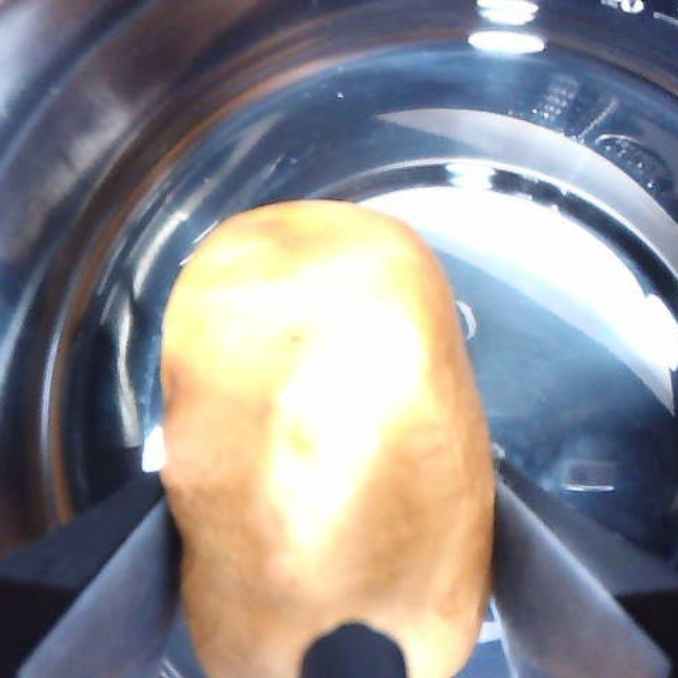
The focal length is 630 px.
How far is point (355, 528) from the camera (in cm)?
8.5
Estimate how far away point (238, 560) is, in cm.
8.9
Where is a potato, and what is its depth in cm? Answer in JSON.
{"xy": [329, 480], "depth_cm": 8.4}
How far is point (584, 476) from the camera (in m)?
0.171
